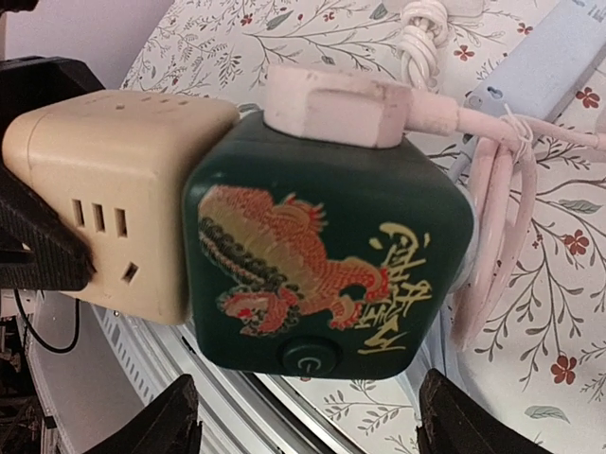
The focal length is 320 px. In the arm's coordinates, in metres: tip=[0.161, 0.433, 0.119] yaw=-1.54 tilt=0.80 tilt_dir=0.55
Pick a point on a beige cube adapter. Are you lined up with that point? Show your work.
Beige cube adapter: pixel (110, 156)
Where the gripper would land if lowered vertically: (387, 345)
Offset right in the picture ≈ -0.013 m
Offset up in the picture ≈ 0.057 m
Picture right, in the arm's axes = (cos(yaw), sin(yaw)) = (cos(-1.54), sin(-1.54)) = (0.031, -1.000)
Picture up, in the arm's axes = (-sin(yaw), cos(yaw)) = (1.000, 0.031)
Move = offset right × picture right + offset up × picture up = -0.013 × (0.031, -1.000) + 0.057 × (1.000, 0.031) = (0.057, 0.015) m
New position = tip + move = (0.161, 0.433) + (0.057, 0.015) = (0.218, 0.448) m
Length of the move = √(0.057² + 0.015²) = 0.059 m
Lined up (within 0.02 m)? 0.059 ≥ 0.02, so no
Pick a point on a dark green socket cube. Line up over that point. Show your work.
Dark green socket cube: pixel (325, 246)
Where the gripper would land if lowered vertically: (387, 345)
Offset right in the picture ≈ 0.024 m, after correcting for the viewing angle (in raw pixels, the point is left of the landing spot)
Offset up in the picture ≈ 0.039 m
Picture right, in the arm's axes = (cos(yaw), sin(yaw)) = (cos(-1.54), sin(-1.54)) = (0.031, -1.000)
Picture up, in the arm's axes = (-sin(yaw), cos(yaw)) = (1.000, 0.031)
Move = offset right × picture right + offset up × picture up = 0.024 × (0.031, -1.000) + 0.039 × (1.000, 0.031) = (0.040, -0.023) m
New position = tip + move = (0.161, 0.433) + (0.040, -0.023) = (0.201, 0.410) m
Length of the move = √(0.040² + (-0.023)²) = 0.046 m
Lined up to begin with (within 0.02 m)? 0.046 ≥ 0.02, so no
